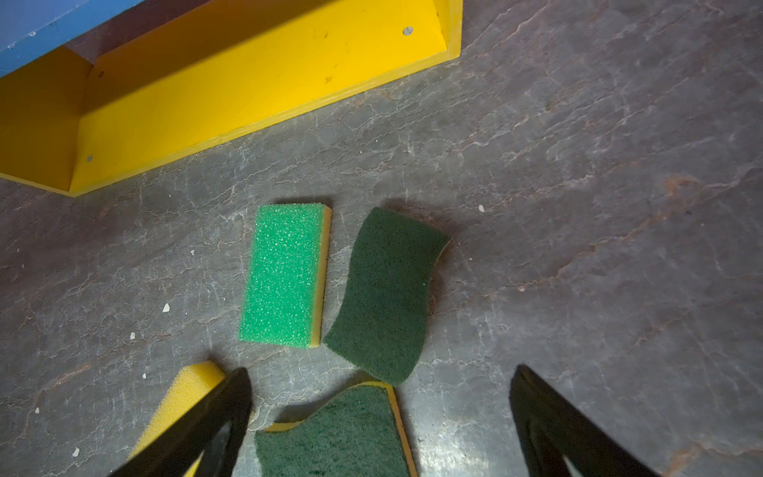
**Question:** From the camera's view, is the claim 'the dark green wavy sponge at pixel (377, 332) is not right of the yellow sponge at pixel (197, 378)' mistaken?
**Answer:** yes

**Question:** A vertical line starts at the photo's centre and slides sideways. To reach a side edge without ever crossing the yellow sponge at pixel (197, 378), which way should it slide, right or left?
**Answer:** right

